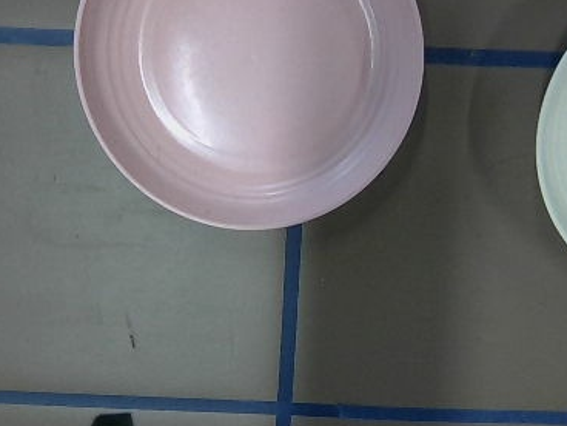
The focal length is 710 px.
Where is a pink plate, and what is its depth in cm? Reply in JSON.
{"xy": [248, 27], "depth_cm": 43.1}
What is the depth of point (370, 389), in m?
0.484
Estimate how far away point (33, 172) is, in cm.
45.1
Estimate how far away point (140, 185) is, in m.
0.430
